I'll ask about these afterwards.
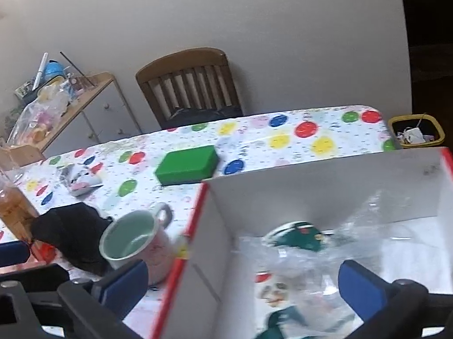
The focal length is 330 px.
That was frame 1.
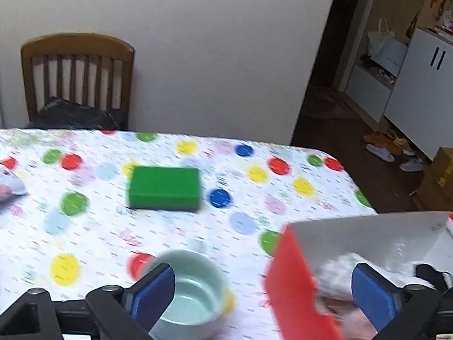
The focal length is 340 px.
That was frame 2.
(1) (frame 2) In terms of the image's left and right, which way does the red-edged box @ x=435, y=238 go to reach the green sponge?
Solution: left
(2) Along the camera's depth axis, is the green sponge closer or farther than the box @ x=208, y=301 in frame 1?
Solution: farther
